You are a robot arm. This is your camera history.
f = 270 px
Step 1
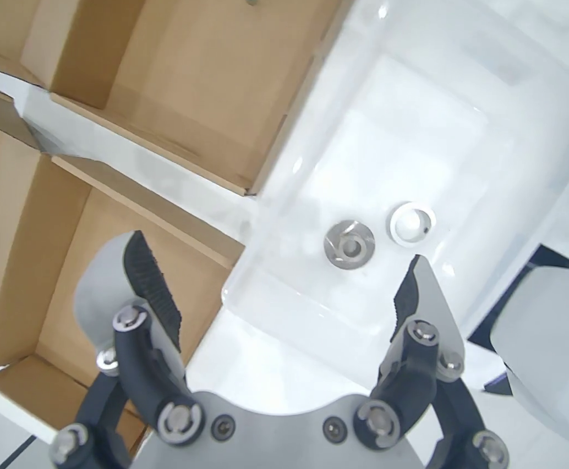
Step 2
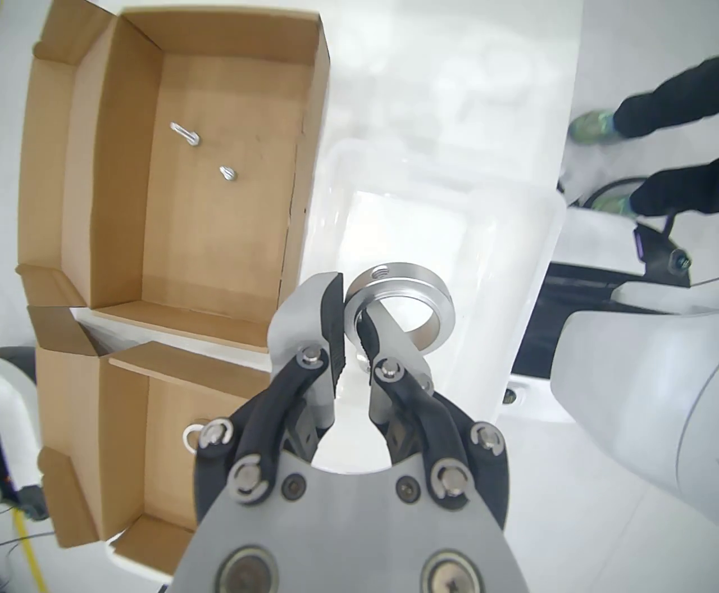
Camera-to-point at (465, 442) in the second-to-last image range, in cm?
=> around 6.1 cm
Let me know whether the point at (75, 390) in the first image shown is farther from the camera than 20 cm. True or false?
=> true
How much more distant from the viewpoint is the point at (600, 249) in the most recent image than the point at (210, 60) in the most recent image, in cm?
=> around 34.6 cm
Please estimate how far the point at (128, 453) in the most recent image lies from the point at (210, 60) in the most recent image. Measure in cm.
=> around 52.5 cm
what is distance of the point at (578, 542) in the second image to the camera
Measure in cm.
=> around 131.2 cm
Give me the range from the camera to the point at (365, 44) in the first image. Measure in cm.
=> around 27.2 cm
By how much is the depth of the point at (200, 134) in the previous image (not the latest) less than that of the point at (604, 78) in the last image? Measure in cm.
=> 60.4 cm
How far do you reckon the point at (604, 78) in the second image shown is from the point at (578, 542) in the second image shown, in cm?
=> around 224.1 cm
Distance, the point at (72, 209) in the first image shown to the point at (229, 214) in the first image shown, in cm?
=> around 19.1 cm
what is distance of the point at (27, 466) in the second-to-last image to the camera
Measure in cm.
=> around 47.9 cm
